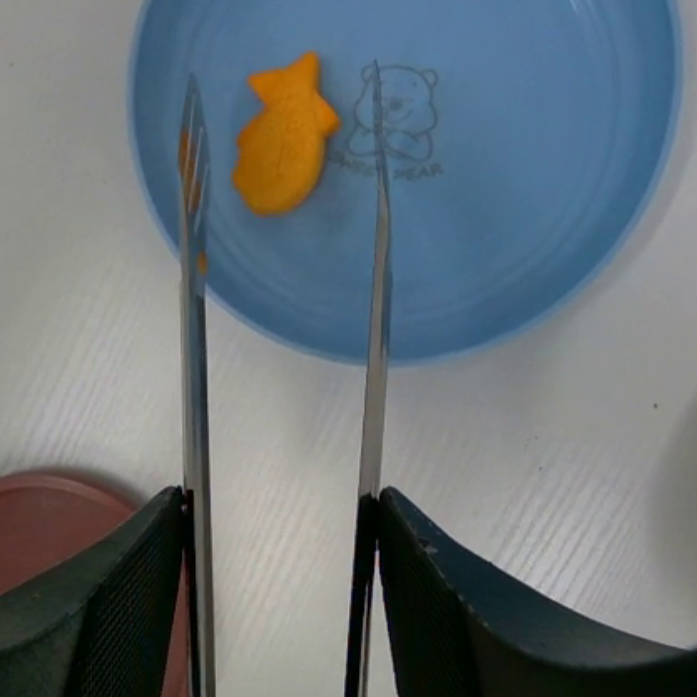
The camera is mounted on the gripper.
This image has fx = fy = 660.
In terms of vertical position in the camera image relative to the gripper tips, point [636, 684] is further down.
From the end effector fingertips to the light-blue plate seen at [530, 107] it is 0.196 metres.
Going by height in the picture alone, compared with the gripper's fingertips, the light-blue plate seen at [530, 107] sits higher.
